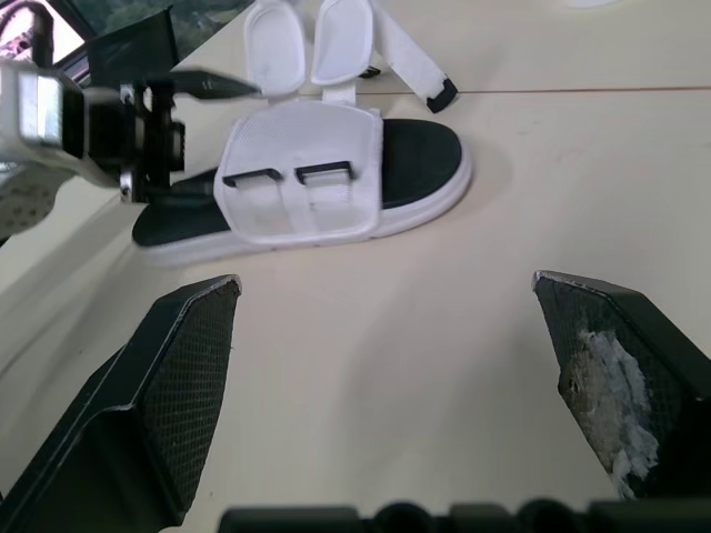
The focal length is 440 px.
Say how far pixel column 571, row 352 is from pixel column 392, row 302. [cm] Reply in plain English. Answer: A string stretched from pixel column 571, row 352 to pixel column 392, row 302 would measure 13.5 centimeters.
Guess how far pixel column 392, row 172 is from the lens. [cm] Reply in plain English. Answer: Seen from the camera, pixel column 392, row 172 lies at a depth of 25.7 centimeters.
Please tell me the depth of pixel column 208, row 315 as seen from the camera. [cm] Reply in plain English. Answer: The estimated depth of pixel column 208, row 315 from the camera is 8.1 centimeters.
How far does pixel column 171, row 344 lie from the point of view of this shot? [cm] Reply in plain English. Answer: Measured from the camera, pixel column 171, row 344 is 6.7 centimeters away.
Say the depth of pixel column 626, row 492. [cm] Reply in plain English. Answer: Pixel column 626, row 492 lies at roughly 7.0 centimeters from the camera.
